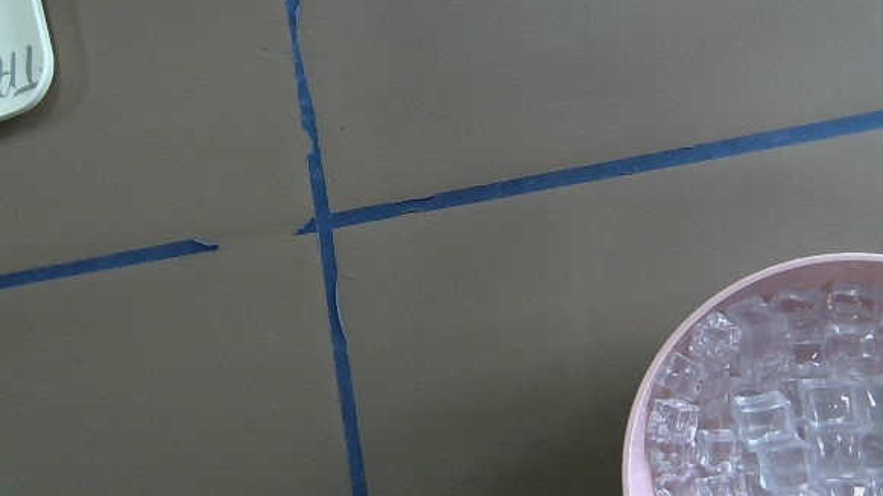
Q: How much jaw opening does the ice located at (765,416) require? Roughly is fine. Use a full sentence.
A: The estimated width of the ice located at (765,416) is 27 mm.
Q: Need depth of the ice located at (765,416) from the camera. Roughly is fine. Use a full sentence.
A: Measured from the camera, the ice located at (765,416) is 352 mm away.
